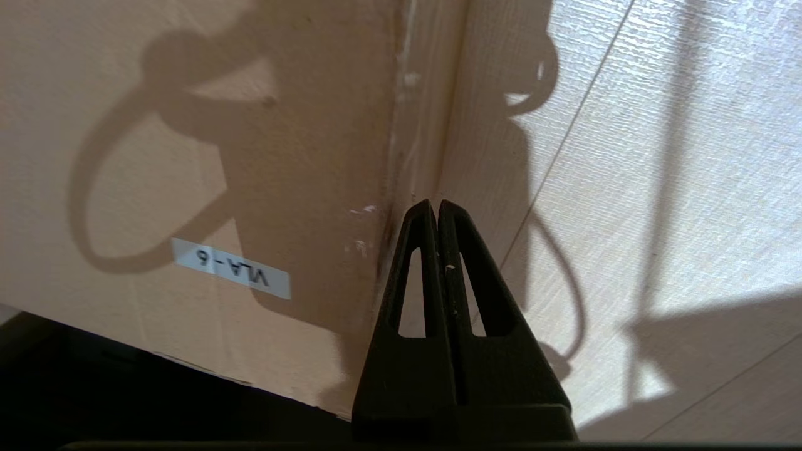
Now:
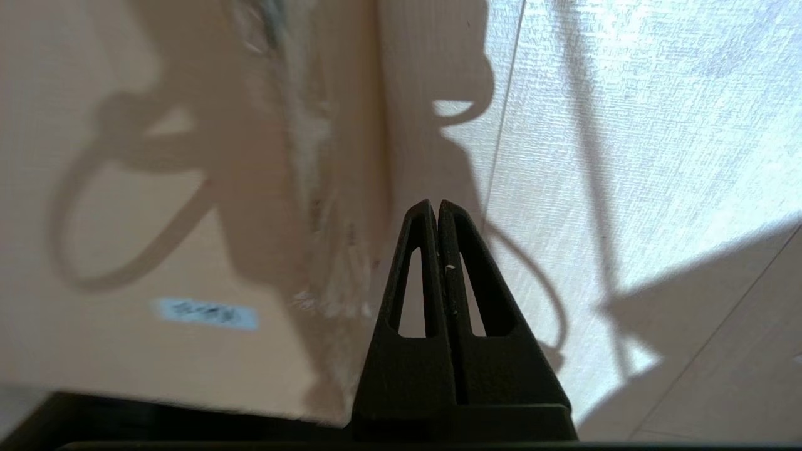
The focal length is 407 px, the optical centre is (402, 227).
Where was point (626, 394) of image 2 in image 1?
[625, 417]
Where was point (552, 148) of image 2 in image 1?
[629, 147]
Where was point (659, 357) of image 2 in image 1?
[671, 388]
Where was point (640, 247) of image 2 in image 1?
[690, 272]
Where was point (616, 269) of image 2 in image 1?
[656, 290]
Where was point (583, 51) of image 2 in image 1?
[701, 39]
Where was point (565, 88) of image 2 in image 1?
[665, 80]
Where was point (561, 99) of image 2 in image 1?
[656, 92]
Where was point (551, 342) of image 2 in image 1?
[563, 351]
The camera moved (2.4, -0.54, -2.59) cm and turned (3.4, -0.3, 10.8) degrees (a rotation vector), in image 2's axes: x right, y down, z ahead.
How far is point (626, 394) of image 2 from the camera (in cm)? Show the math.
Match in image 1: (625, 417)
Lens distortion: small
Without the rotation = (625, 417) rotated by (-3.4, 0.3, -10.8) degrees = (669, 400)
Shift in x = 669 - 626 = 43 px
Pixels from centre = 669 - 402 = 267 px
Depth = (focal length · move right - pixels from centre · move ahead) / shift = (407 · 2.4 - 267 · (-2.59)) / 43 = (976.8 - (-691.53)) / 43 = 1668.33 / 43 = 38.8 cm
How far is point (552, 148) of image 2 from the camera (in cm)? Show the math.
Match in image 1: (629, 147)
Lens distortion: small
Without the rotation = (629, 147) rotated by (-3.4, 0.3, -10.8) degrees = (612, 131)
Shift in x = 612 - 552 = 60 px
Pixels from centre = 612 - 402 = 210 px
Depth = (focal length · move right - pixels from centre · move ahead) / shift = (407 · 2.4 - 210 · (-2.59)) / 60 = (976.8 - (-543.9)) / 60 = 1520.7 / 60 = 25.3 cm
